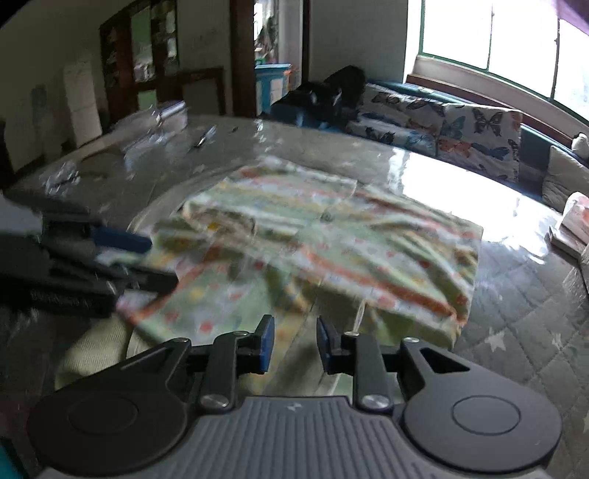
Operator: Give me the depth of the spot at pixel (x=288, y=235).
Robot: Approximately 27.2 cm.
Operator: how far is the spot at pixel (x=208, y=215) from the spot at pixel (x=288, y=235) in real life
Robot: Approximately 9.8 cm.
Operator: Quick one: depth of the spot at pixel (x=387, y=422)?
Robot: Approximately 4.8 cm.
Operator: Which of the spot at pixel (x=209, y=46) and the spot at pixel (x=154, y=97) is at the greater distance from the camera?
Robot: The spot at pixel (x=154, y=97).
Operator: For this image, determine the depth of the spot at pixel (x=406, y=138).
Robot: Approximately 145.6 cm.
Operator: distance from camera to the spot at pixel (x=78, y=237)?
Robot: Approximately 16.3 cm.
Operator: Give me the range from the camera to the spot at pixel (x=208, y=215).
Robot: Approximately 29.7 cm.
